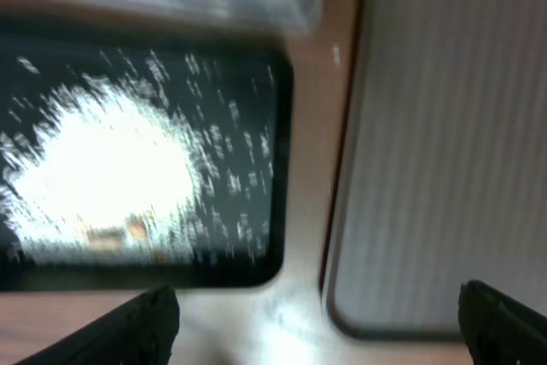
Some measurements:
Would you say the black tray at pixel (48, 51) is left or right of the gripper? The answer is left.
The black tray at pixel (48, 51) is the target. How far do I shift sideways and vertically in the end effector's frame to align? Move 198 millimetres to the left and 54 millimetres up.
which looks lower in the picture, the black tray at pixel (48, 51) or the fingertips The fingertips are lower in the picture.
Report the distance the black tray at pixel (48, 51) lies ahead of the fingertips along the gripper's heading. 188 millimetres from the fingertips.
